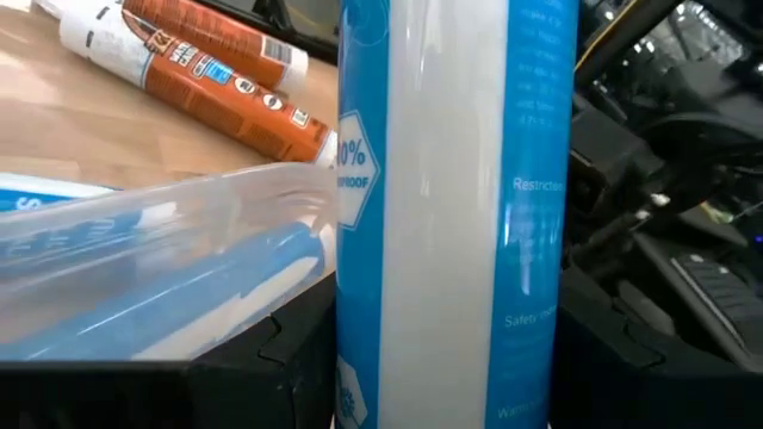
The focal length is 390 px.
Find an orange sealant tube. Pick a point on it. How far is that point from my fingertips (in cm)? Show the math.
Where the fingertips would meet: at (420, 285), depth ≈ 11.0 cm
Orange sealant tube: at (179, 73), depth ≈ 28.8 cm
Forward = object depth - fingertip depth = 28.8 - 11.0 = 17.8 cm
Right of the fingertips ≈ -16.5 cm
Down from the fingertips ≈ -12.8 cm
Straight-line distance = sqrt(forward^2 + right^2 + down^2) = sqrt(17.8^2 + (-16.5)^2 + (-12.8)^2) = 27.4 cm
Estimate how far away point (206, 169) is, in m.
0.300
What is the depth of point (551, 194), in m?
0.072
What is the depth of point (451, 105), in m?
0.066
